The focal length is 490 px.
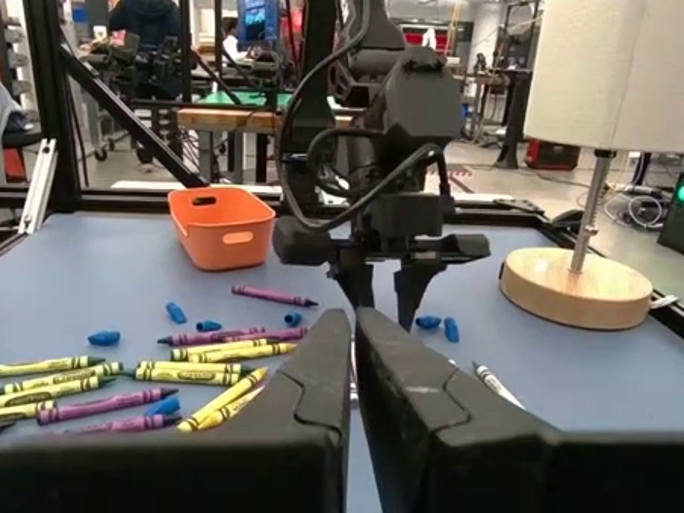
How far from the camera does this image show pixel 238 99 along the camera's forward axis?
2.18 m

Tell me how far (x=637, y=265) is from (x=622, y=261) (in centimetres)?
9.2

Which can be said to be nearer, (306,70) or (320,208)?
(306,70)

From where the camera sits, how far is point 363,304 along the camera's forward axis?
43.2 cm

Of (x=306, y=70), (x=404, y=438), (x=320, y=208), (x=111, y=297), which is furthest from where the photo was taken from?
(x=320, y=208)

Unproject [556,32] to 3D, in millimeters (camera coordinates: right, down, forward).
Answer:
(185, -195, 438)

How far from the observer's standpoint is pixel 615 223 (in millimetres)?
4010

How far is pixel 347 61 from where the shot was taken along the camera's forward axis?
1.443 feet

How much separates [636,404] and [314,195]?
19.02 inches

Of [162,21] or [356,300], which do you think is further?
[162,21]

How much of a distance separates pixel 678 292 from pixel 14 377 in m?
3.27

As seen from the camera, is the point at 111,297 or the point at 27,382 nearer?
the point at 27,382

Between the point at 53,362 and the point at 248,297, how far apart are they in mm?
192

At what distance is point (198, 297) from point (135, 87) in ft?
6.82

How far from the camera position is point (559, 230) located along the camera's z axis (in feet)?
2.38

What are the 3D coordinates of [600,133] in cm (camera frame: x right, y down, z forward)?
(21.4, -10.2, 42.5)

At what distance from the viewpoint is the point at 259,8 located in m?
3.35

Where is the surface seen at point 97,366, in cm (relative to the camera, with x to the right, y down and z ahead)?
(-18.7, 8.5, 36.1)

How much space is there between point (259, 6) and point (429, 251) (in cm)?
344.3

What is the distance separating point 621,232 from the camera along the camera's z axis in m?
3.82

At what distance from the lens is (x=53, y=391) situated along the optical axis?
13.06 inches

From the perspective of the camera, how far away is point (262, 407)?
0.06 metres

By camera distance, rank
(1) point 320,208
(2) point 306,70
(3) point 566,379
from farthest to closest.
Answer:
(1) point 320,208 > (2) point 306,70 > (3) point 566,379
